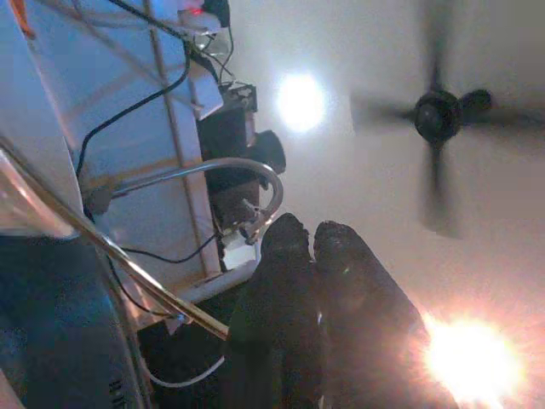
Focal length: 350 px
Nearer to camera: the spot at [71, 15], or the spot at [94, 180]? Answer in JSON.
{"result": "spot at [71, 15]"}
Give the range difference of the spot at [130, 33] relative to the spot at [356, 281]. Use inches. Answer in JSON.
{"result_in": 15.8}
Report the depth value at the spot at [108, 192]. Use inches. Answer in JSON.
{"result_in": 20.5}
Give the depth of the spot at [264, 262] relative to the camera. Use inches. Answer in JSON.
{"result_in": 3.0}
